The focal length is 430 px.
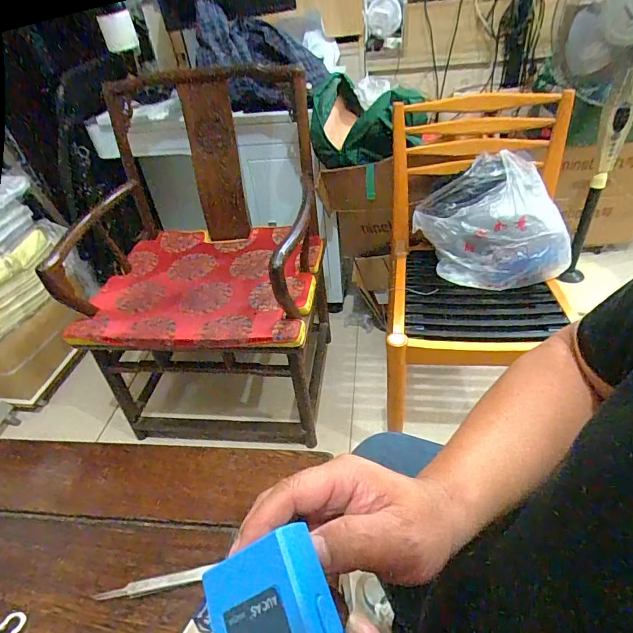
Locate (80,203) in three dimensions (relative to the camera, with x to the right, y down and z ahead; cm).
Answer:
(-82.4, -39.3, 148.5)

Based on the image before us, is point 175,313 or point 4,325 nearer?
point 175,313

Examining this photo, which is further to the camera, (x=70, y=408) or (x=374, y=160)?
(x=70, y=408)

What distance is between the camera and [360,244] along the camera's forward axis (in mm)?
1424

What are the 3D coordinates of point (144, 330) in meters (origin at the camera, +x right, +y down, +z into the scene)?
(-0.398, 0.033, 0.983)

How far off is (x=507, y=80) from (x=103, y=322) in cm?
166.7

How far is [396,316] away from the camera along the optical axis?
109.7 cm

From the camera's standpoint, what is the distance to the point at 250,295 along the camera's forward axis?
1.073 metres

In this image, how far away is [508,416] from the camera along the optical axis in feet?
1.110

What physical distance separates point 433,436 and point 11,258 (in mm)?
1344

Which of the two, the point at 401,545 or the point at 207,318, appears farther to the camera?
the point at 207,318

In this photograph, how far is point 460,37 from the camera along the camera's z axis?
5.072 ft

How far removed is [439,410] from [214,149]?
1.000 meters

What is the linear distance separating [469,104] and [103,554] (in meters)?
1.121

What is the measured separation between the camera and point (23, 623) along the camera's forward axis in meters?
0.330

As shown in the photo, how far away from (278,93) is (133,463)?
3.401 feet

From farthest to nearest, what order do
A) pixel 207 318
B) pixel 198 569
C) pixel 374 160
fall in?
pixel 374 160 > pixel 207 318 > pixel 198 569

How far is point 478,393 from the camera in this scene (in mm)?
1352

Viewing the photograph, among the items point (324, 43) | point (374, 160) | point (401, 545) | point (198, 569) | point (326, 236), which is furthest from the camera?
point (324, 43)

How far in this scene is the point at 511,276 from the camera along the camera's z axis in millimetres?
1029

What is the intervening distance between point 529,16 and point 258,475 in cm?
170.3

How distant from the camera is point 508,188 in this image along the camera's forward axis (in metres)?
1.007

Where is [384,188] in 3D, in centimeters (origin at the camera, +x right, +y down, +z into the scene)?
(18.7, -35.2, 117.1)
